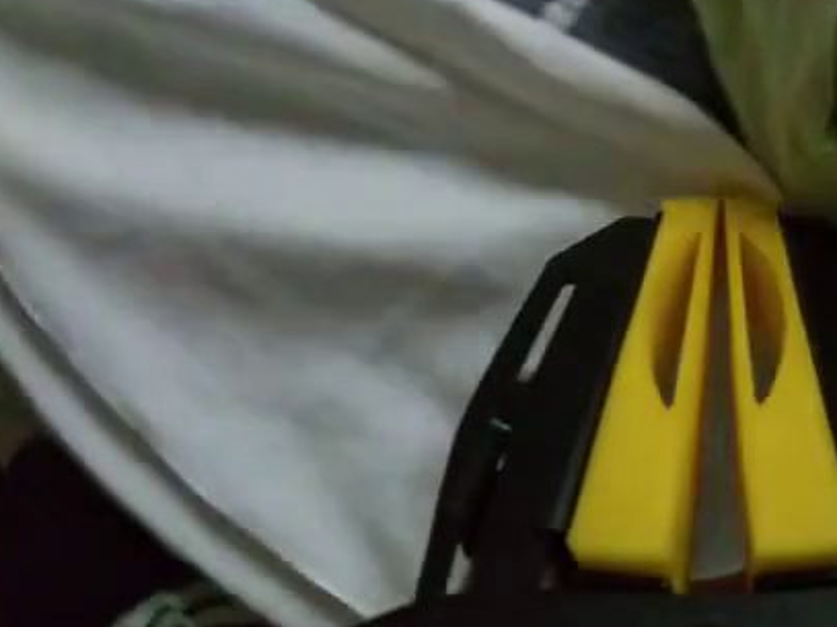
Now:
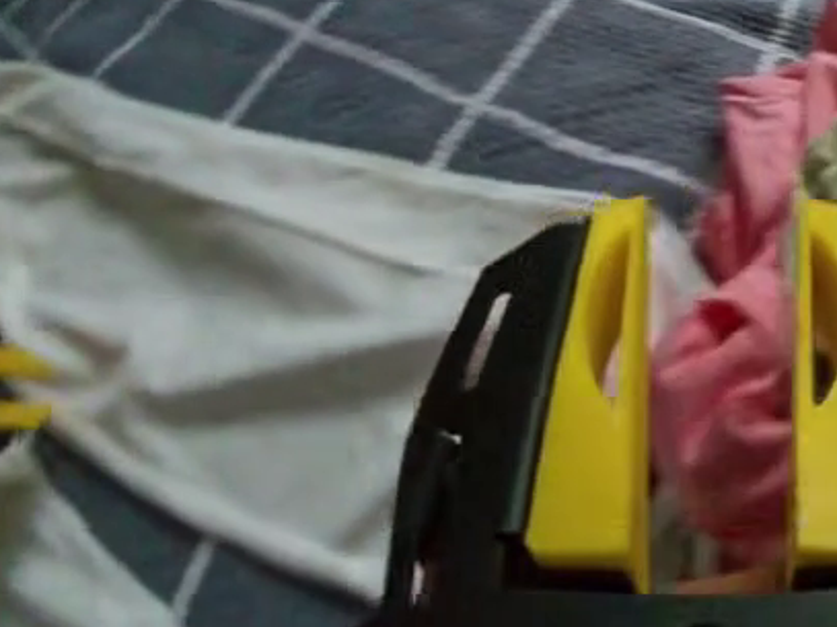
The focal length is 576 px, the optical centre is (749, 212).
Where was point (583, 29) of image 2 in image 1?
out of view
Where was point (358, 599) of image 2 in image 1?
out of view
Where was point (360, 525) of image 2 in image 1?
out of view
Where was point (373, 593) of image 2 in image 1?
out of view
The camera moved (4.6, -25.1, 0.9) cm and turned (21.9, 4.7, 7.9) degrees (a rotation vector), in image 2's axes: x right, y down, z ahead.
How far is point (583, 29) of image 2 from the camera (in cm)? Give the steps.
Match in image 1: out of view, so can't triangulate
Depth by eye ≈ 42.3 cm
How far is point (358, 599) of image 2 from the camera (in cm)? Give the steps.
Match in image 1: out of view, so can't triangulate
Depth by eye ≈ 20.8 cm
